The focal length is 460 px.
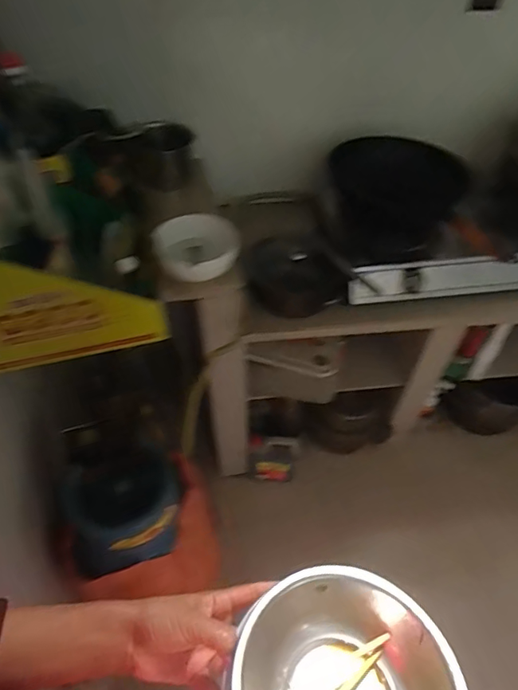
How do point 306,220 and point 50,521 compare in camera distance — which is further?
point 306,220

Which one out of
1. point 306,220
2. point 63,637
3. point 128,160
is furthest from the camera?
point 306,220

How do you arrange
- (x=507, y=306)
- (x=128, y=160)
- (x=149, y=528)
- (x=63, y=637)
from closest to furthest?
(x=63, y=637) → (x=149, y=528) → (x=128, y=160) → (x=507, y=306)

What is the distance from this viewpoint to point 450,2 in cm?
120.4

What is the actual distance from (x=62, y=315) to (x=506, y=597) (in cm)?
161.7

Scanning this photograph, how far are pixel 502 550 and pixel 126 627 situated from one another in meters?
1.530

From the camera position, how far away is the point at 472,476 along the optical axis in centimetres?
161.1

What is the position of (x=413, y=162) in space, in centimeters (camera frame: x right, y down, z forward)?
(49.9, -58.9, 147.7)

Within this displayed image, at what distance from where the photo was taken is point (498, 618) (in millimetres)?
1471

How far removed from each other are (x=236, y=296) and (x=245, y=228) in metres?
0.615

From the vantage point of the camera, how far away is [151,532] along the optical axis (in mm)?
788

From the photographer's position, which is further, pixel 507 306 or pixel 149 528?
pixel 507 306

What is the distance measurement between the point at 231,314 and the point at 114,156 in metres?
0.415

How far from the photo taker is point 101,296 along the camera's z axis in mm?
690

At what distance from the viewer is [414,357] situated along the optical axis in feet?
4.241

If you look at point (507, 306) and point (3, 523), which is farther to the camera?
point (507, 306)

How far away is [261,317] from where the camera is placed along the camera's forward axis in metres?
0.966

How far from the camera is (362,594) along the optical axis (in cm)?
43.6

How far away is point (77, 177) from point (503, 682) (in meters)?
1.779

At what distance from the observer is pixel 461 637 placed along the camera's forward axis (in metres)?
1.480

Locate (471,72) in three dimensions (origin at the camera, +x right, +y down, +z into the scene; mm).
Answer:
(620, -797, 1333)

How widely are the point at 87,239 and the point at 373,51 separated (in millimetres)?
1037

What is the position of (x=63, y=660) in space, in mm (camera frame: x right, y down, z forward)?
(-160, 257, 373)
